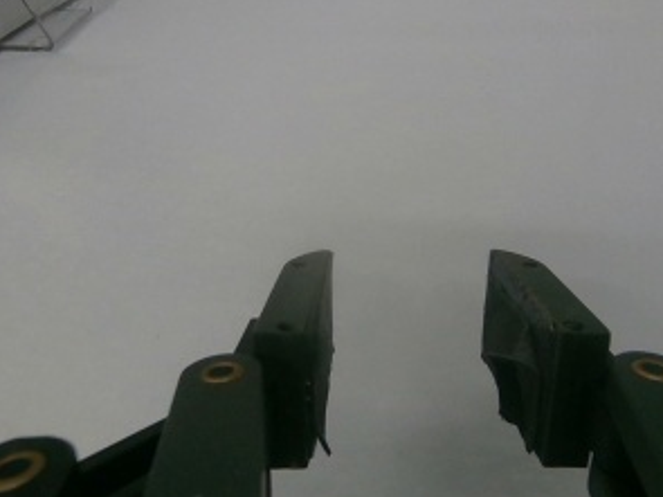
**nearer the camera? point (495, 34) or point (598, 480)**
Point (598, 480).

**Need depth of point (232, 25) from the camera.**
~285 mm.

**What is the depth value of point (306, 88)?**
~231 mm.

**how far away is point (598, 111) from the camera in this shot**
~183 mm.

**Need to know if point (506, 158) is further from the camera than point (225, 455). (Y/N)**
Y.

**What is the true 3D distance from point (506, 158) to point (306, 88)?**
~102 mm.

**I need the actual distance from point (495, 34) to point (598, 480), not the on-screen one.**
~213 mm.

